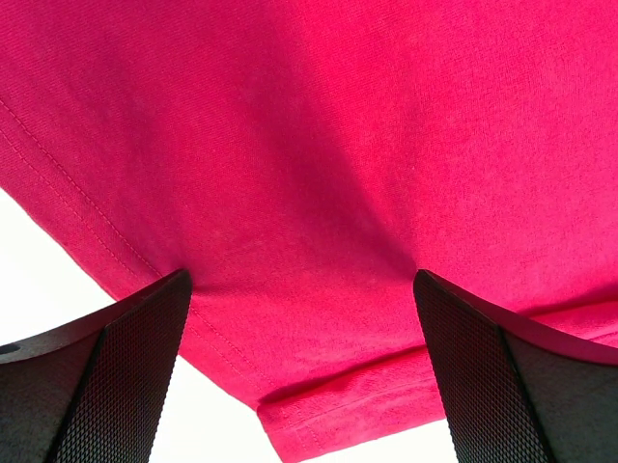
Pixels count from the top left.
Sideways, where's the cloth at [319, 145] compared to the fingertips? Tell me briefly.
Answer:
Around 0.7 centimeters right.
What is the forward (approach-axis) distance from the jaw tips to the cloth at [319, 145]? Tell me briefly.
Answer:
It's 2.0 centimeters.
